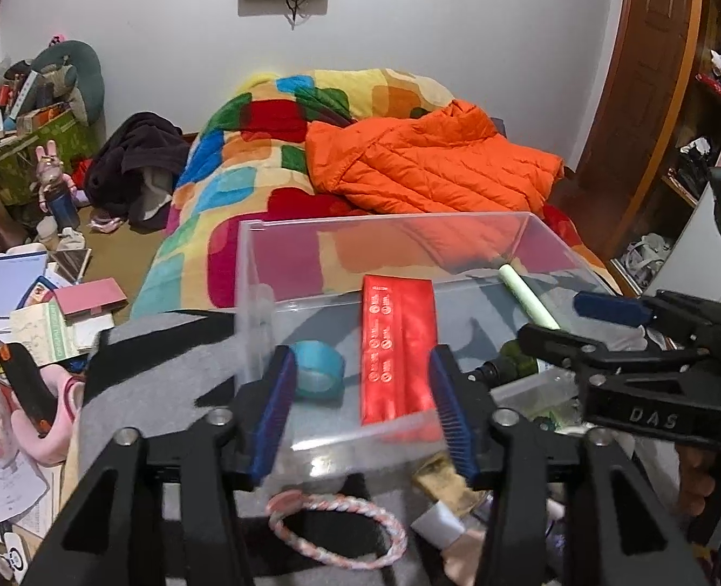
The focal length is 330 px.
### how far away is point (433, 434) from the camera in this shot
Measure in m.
0.154 meters.

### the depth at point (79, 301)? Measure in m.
0.469 meters.

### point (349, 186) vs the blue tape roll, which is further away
Point (349, 186).

